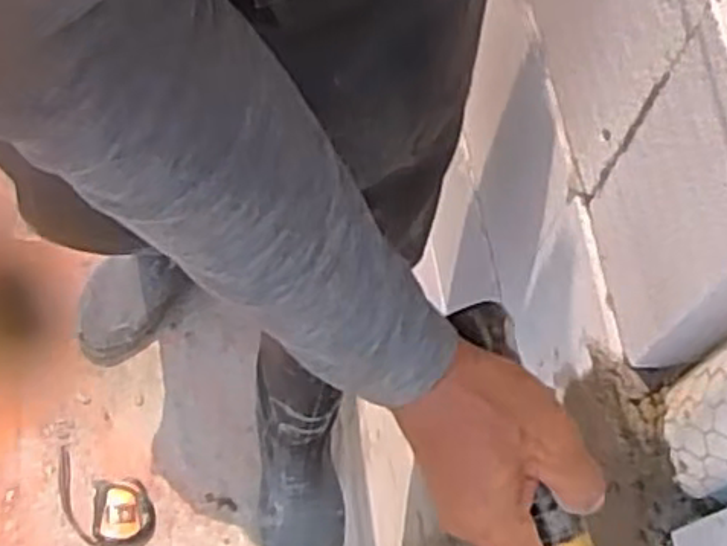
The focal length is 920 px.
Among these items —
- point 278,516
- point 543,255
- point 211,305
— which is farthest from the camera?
point 211,305

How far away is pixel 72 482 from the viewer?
1.019 m

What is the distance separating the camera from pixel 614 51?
586 millimetres

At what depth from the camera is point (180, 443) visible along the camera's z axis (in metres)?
1.047

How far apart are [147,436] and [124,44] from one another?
0.802 m

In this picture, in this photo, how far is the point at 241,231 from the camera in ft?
1.169

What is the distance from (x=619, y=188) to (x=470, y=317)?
7.66 inches

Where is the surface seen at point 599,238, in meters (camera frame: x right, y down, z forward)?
(0.152, -0.020, 0.638)

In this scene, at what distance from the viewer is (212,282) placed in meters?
0.384

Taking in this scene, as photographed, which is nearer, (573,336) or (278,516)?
(573,336)

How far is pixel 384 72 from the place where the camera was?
0.544 m

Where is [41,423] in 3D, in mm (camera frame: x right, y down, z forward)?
(-390, 180, 1059)

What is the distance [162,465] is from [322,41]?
2.154 ft

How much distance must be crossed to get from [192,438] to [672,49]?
2.343 ft

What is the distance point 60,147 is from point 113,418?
0.799m

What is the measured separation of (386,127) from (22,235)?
2.367 feet

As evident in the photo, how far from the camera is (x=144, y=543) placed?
3.251ft

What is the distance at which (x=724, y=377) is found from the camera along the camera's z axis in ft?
1.633

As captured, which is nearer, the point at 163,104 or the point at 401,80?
the point at 163,104

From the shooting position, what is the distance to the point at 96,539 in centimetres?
98.2

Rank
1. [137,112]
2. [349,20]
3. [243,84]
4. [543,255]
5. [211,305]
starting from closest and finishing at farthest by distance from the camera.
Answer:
[137,112], [243,84], [349,20], [543,255], [211,305]

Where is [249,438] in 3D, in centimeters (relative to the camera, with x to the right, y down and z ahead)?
(-13.8, 19.6, 106.3)

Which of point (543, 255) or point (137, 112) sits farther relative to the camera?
point (543, 255)
